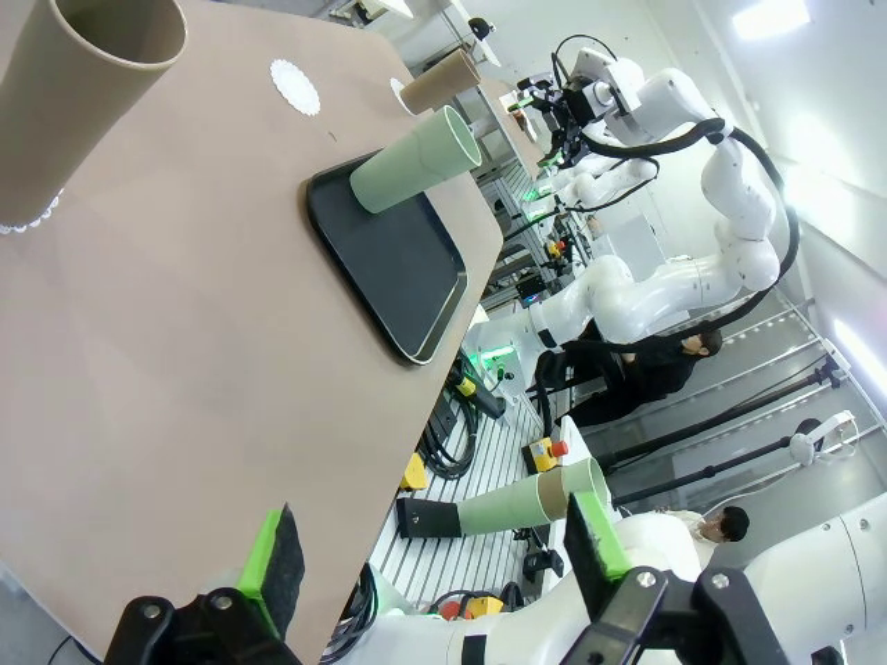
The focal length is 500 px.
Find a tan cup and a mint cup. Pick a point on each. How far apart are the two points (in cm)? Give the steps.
Tan cup: at (453, 75), depth ≈ 92.8 cm
Mint cup: at (438, 151), depth ≈ 55.6 cm
Offset in the image plane ≈ 31.9 cm
Depth offset = 92.8 − 55.6 = 37.2 cm
Total distance = √(offset in the image plane² + depth offset²) = √(31.9² + 37.2²) = 49.0 cm
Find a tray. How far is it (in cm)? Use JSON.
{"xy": [398, 256], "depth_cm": 67.4}
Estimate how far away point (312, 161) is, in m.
0.57
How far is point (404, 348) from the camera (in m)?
0.59
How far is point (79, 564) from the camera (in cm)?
20.3
